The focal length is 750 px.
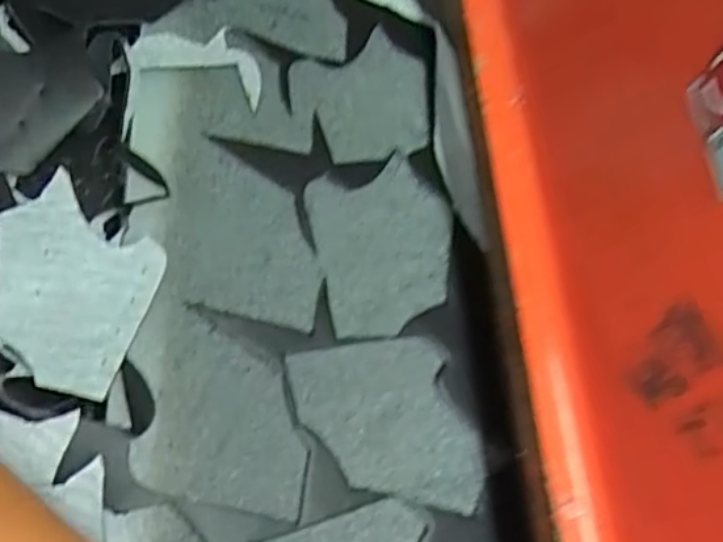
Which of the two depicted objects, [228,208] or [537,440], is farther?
[228,208]

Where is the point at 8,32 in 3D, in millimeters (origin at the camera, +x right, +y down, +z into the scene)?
(-233, -158, 470)

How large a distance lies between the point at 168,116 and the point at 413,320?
0.210 meters

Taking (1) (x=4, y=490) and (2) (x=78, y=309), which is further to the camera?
(2) (x=78, y=309)

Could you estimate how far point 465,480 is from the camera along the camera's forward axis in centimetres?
46.3

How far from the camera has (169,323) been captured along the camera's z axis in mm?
431

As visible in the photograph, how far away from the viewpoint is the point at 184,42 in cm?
51.2

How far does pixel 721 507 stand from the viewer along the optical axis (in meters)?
0.339

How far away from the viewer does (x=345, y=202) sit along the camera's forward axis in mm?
518

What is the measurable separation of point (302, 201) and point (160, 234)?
0.326 feet

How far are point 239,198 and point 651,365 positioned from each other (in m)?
0.259

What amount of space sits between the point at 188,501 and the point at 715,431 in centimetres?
25.3

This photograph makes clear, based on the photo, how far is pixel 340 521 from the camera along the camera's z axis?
42.5cm

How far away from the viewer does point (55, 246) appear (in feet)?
1.412

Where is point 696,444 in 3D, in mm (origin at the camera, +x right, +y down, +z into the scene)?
(144, 76, 355)

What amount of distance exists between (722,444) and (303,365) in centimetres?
21.7

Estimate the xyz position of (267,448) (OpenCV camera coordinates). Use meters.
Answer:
(-0.054, 0.100, 0.425)

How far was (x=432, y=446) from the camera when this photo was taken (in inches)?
18.36

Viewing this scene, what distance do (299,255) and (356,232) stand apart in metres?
0.046

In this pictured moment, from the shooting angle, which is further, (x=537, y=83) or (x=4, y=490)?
(x=537, y=83)

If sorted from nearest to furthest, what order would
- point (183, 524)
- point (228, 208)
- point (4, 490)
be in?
point (4, 490)
point (183, 524)
point (228, 208)

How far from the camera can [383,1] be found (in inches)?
23.71

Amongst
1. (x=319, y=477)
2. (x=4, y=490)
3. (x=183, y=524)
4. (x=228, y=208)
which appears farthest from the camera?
(x=228, y=208)
